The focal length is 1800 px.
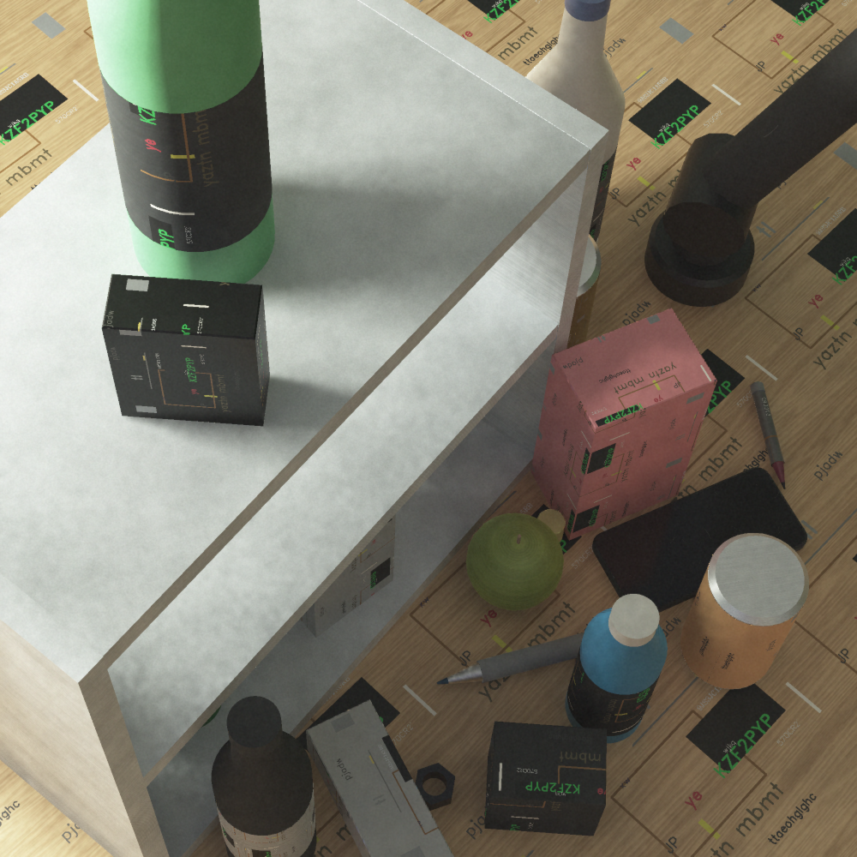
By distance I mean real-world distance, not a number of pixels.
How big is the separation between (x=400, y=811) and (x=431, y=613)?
0.162 meters

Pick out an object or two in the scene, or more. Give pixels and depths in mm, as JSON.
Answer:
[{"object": "pen", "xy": [769, 430], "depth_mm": 1345}, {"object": "can", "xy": [744, 610], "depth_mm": 1151}]

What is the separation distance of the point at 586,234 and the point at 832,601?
36.9cm

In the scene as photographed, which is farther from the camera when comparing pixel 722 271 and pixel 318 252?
pixel 722 271

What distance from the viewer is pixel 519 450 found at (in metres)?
1.322

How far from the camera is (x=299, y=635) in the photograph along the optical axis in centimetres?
124.5

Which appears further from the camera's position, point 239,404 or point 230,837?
point 230,837

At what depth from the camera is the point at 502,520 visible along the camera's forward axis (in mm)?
1249

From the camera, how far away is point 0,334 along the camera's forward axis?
929 millimetres

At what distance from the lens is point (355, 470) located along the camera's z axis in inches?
43.44

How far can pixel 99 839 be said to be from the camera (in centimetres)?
116.7

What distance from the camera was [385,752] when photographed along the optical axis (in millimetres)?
1183

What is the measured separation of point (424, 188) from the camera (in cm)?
98.4

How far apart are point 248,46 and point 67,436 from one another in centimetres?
22.4

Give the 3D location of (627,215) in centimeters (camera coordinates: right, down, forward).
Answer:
(16.1, -17.2, 144.9)

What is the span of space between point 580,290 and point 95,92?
0.473 metres

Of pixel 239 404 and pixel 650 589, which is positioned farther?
pixel 650 589

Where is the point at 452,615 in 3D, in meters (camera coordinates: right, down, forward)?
(0.017, 0.133, 1.275)
